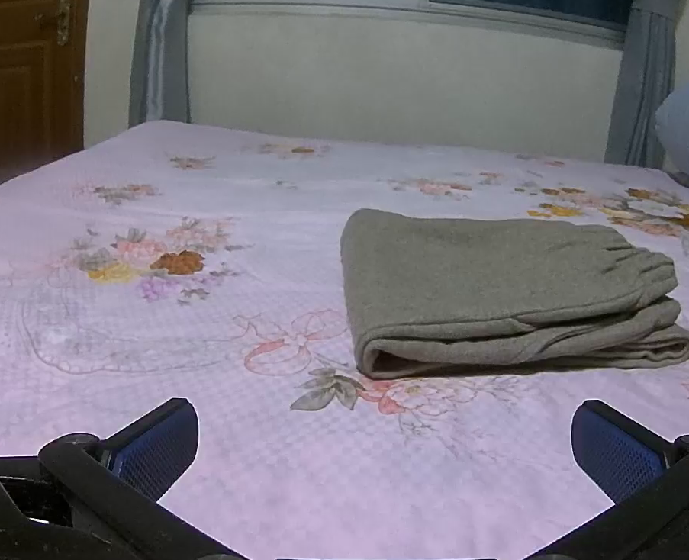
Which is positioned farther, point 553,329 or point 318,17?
point 318,17

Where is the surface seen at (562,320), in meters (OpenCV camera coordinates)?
(0.158, 0.030, 0.396)

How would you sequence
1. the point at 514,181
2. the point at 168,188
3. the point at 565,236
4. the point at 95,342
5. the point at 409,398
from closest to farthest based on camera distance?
the point at 409,398
the point at 95,342
the point at 565,236
the point at 168,188
the point at 514,181

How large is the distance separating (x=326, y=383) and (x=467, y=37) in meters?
1.709

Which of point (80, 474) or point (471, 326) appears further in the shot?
point (471, 326)

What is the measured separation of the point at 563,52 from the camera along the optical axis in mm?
1768

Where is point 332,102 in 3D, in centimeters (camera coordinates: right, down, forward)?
(-4.6, -58.7, 184.5)

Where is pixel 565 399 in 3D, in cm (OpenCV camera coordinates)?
(14.5, 8.0, 35.5)

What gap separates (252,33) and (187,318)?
159.7 cm

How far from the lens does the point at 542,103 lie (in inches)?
71.67

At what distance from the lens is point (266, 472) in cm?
27.9

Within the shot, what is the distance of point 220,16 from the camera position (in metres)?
1.779

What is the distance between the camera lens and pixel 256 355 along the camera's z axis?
0.400m

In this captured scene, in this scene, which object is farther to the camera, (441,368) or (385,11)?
(385,11)

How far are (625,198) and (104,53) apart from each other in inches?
67.86

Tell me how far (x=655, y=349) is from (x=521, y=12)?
1.696 metres

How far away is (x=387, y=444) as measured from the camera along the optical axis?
30.6 centimetres

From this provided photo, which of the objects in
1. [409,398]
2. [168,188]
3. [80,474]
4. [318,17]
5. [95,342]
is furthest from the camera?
[318,17]

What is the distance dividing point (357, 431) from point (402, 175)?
0.770 metres

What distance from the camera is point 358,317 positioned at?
403 millimetres

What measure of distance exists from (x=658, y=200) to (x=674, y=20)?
3.504 ft

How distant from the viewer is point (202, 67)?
1830 millimetres

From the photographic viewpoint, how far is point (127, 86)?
1.823 m
